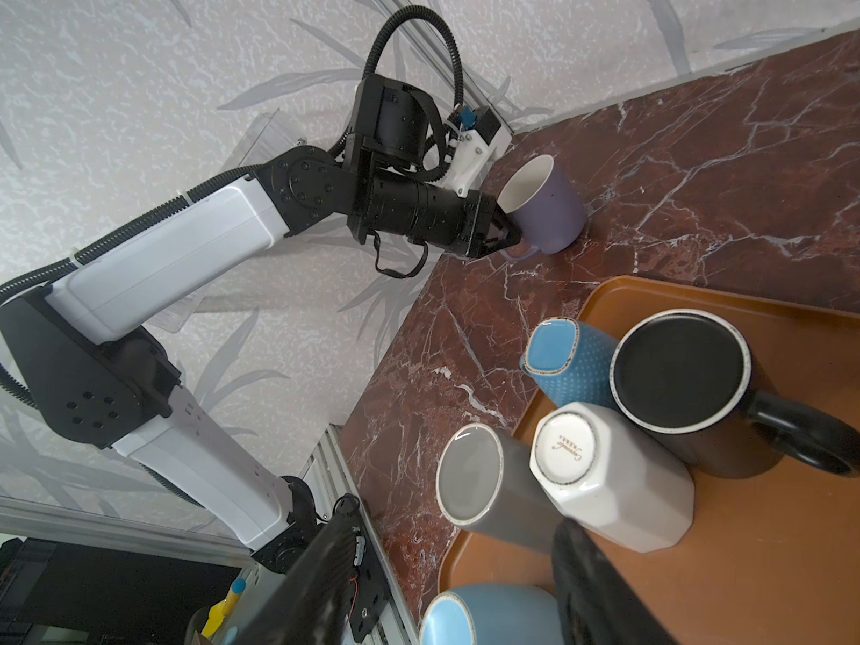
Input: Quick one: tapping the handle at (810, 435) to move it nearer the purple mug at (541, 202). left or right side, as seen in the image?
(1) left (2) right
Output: 2
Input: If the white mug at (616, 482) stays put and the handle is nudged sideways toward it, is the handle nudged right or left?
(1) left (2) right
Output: 1
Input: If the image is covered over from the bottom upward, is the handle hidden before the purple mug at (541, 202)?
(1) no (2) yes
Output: 2
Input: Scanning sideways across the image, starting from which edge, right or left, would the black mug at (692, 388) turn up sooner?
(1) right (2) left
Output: 1
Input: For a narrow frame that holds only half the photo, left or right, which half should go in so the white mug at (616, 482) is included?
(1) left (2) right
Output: 2
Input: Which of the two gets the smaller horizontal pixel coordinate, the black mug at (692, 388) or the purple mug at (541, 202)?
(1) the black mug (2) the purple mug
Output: 2
